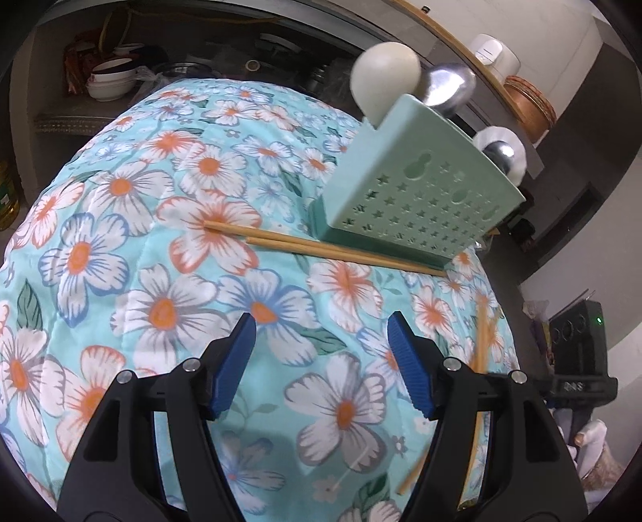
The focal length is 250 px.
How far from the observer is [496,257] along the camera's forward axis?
2203 mm

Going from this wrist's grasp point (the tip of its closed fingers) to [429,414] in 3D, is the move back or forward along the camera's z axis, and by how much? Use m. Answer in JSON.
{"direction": "back", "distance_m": 0.068}

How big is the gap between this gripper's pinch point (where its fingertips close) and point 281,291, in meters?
0.04

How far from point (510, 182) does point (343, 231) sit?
0.548 feet

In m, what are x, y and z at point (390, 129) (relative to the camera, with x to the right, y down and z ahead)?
(0.043, -0.080, 0.138)

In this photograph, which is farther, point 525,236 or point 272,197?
point 525,236

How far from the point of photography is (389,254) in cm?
24.0

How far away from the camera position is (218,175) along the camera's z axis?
0.569 ft

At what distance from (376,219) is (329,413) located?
15.1 centimetres

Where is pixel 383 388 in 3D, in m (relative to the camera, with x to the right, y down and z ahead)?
(0.040, 0.088, 0.143)

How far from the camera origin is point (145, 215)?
12.6 cm

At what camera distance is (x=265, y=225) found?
0.17 meters

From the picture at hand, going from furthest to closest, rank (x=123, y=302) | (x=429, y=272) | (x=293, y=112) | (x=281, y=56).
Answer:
1. (x=281, y=56)
2. (x=293, y=112)
3. (x=429, y=272)
4. (x=123, y=302)

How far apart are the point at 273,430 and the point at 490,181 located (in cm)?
23.7

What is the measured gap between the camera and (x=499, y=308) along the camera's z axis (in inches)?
11.50

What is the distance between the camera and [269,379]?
0.12 metres

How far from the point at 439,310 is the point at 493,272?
85.90 inches

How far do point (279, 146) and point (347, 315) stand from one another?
0.19m

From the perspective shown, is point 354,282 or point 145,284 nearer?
point 145,284

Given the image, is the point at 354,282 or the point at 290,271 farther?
the point at 354,282

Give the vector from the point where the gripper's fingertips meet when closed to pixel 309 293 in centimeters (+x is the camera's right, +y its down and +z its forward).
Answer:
(-0.9, -0.9, 3.4)

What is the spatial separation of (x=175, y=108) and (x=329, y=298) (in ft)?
0.93

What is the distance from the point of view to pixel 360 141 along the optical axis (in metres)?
0.17

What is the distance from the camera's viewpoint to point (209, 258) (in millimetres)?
139

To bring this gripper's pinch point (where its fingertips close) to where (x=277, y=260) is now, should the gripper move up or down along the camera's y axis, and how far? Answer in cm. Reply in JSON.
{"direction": "up", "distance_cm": 3.2}

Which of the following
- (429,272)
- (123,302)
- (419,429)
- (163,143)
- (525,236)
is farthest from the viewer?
(525,236)

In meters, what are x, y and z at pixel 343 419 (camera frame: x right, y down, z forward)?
(0.012, 0.094, 0.118)
